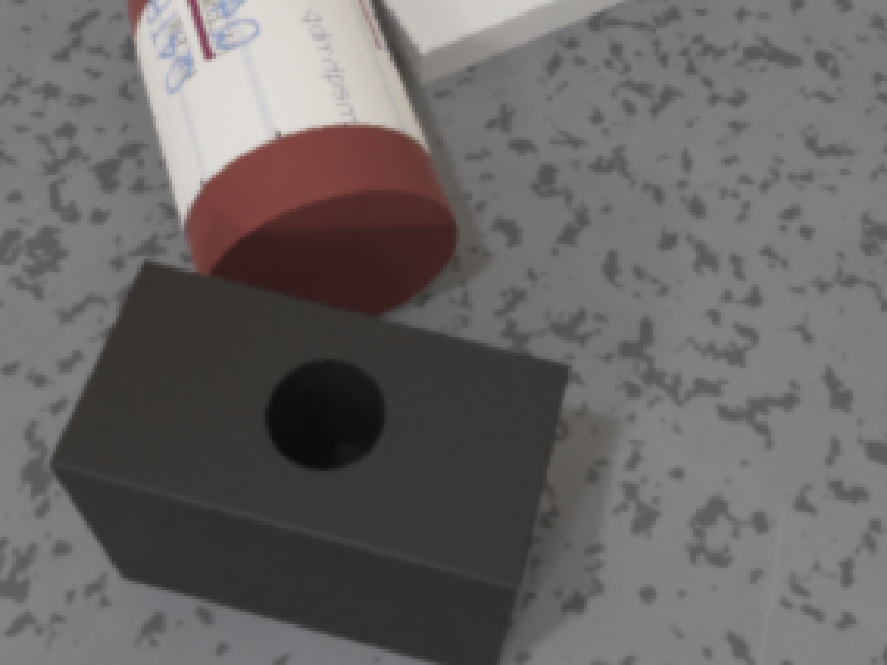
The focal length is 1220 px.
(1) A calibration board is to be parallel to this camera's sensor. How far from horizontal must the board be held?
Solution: 27°
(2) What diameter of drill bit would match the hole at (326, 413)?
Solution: 0.7 inches
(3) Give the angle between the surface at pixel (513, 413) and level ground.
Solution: 0°
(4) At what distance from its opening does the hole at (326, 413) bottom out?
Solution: 1.3 inches
